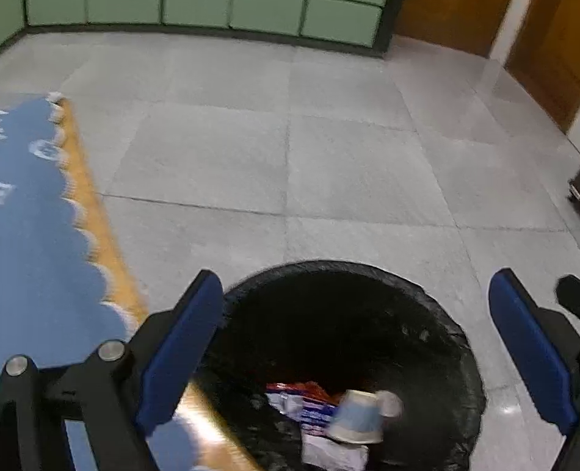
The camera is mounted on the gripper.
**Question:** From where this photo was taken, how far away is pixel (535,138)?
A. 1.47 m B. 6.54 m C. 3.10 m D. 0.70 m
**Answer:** A.

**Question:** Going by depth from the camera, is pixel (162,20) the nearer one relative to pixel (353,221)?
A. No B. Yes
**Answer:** A.

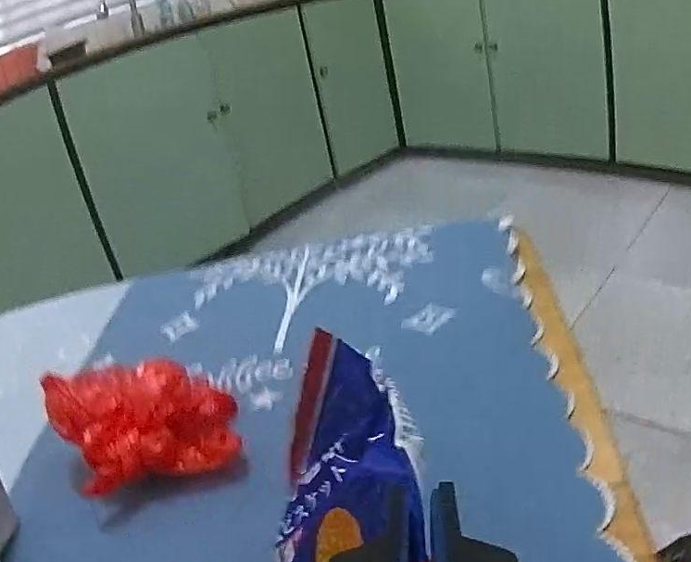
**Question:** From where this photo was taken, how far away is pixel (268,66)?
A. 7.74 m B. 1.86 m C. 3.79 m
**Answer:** B.

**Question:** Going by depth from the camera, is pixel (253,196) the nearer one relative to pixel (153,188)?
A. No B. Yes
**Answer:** A.

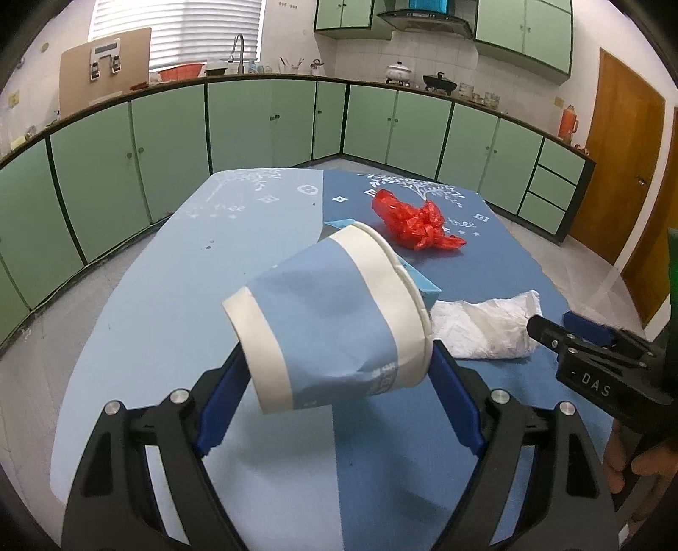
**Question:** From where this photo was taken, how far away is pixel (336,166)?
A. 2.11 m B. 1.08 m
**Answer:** A.

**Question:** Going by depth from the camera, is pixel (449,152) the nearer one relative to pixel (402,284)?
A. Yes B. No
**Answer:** B.

